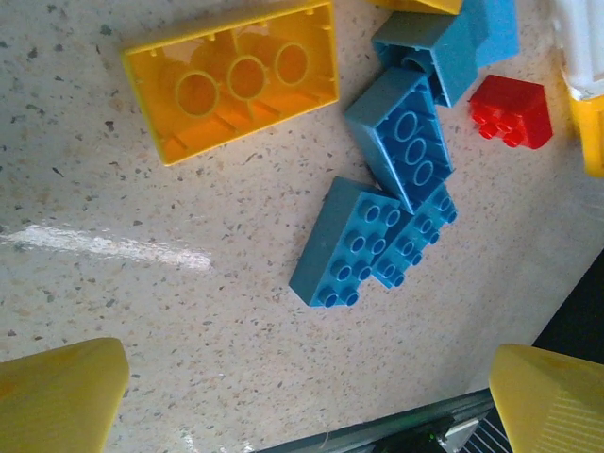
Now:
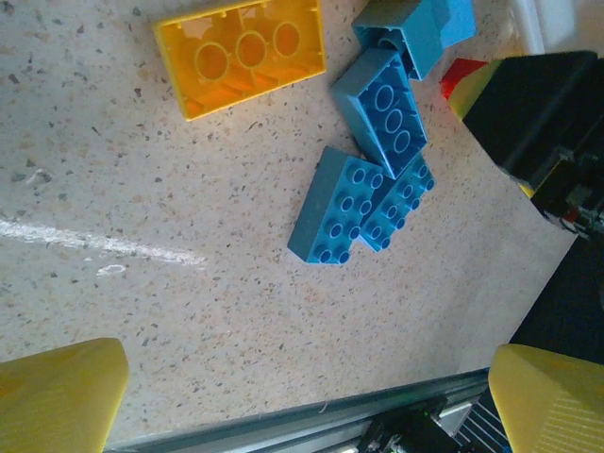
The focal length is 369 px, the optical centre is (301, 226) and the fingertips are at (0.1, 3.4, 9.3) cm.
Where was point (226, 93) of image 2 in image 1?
[217, 129]
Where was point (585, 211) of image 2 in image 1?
out of view
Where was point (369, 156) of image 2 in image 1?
[385, 187]
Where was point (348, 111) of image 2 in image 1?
[364, 141]
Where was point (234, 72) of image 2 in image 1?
[226, 103]
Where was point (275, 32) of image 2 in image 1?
[277, 56]
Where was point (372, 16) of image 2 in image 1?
[396, 31]
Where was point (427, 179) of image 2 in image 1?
[449, 212]
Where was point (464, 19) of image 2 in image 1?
[505, 34]
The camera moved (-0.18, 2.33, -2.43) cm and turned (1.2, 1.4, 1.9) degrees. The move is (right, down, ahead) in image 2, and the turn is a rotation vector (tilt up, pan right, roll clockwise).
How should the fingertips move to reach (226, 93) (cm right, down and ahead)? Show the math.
Match in image 1: (217, 129)
Lens distortion: small
Without the rotation = (217, 129) rotated by (-1.2, -1.4, -1.9) degrees = (205, 140)
Shift in y = 140 - 93 = 47 px
Pixels from centre = 140 - 226 = -86 px
Depth = (focal length * move down - pixels from centre * move ahead) / shift = (369 * 2.33 - (-86) * (-2.43)) / 47 = (859.77 - 208.98) / 47 = 650.79 / 47 = 13.8 cm
Right of the camera = (x - centre x) * depth / focal length = (226 - 301) * 13.8 / 369 = -2.8 cm
Down from the camera = (y - centre y) * depth / focal length = (93 - 226) * 13.8 / 369 = -5.0 cm
Offset = (right, down, depth) - fingertips = (-2.8, -5.0, 13.8) - (0.1, 3.4, 9.3) = (-2.9, -8.4, 4.5) cm
Between the fingers? no
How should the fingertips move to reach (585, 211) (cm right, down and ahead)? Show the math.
Match in image 1: out of view, so can't triangulate
Depth ~ 16.8 cm
Right of the camera ~ 13.1 cm
Down from the camera ~ -0.7 cm
Offset = (right, down, depth) - fingertips = (13.1, -0.7, 16.8) - (0.1, 3.4, 9.3) = (13.0, -4.1, 7.5) cm
Between the fingers? no
